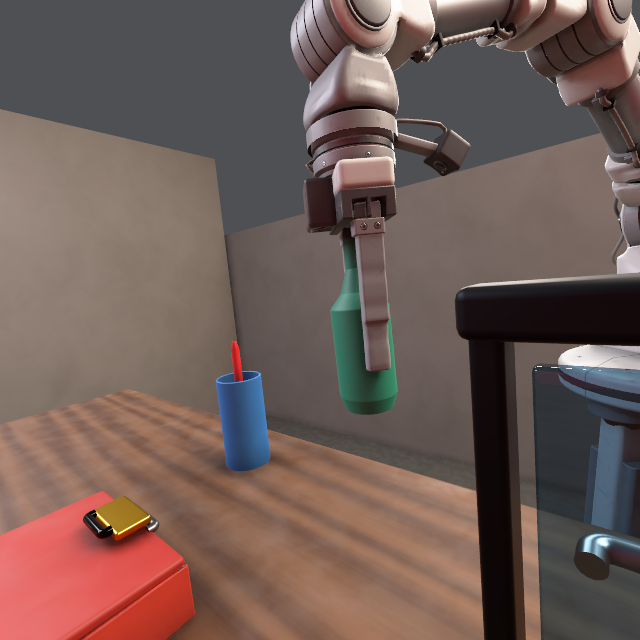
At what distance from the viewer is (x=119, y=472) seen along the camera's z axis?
0.540 m

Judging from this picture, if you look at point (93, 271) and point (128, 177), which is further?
point (128, 177)

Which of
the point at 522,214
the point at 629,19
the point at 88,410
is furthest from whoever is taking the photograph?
the point at 522,214

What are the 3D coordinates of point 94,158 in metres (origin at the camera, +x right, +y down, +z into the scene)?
(-1.396, -1.000, 2.187)

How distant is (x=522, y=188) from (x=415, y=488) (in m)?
1.557

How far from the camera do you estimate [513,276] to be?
160.9 centimetres

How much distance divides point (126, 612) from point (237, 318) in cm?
279.9

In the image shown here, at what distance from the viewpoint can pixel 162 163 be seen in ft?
8.244

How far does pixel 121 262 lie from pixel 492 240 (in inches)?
86.54

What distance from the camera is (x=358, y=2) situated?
0.755 ft

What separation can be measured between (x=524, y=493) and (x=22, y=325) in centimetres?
267.4

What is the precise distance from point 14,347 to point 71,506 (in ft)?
6.753

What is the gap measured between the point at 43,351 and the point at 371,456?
1961 mm

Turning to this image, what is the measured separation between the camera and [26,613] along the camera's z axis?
24.1 centimetres

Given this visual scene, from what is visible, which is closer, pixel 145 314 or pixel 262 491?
pixel 262 491

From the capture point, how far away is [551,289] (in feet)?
0.350

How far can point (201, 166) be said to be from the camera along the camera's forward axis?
274.8 cm

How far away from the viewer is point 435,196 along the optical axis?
5.847 ft

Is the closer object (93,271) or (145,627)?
(145,627)

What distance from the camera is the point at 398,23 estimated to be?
0.261 meters

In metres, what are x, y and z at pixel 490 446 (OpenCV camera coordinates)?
(0.061, 0.045, 0.126)

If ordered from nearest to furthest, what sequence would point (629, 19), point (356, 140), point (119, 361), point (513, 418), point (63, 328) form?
point (513, 418), point (356, 140), point (629, 19), point (63, 328), point (119, 361)

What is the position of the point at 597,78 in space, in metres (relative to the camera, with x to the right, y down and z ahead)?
(0.336, -0.292, 0.427)
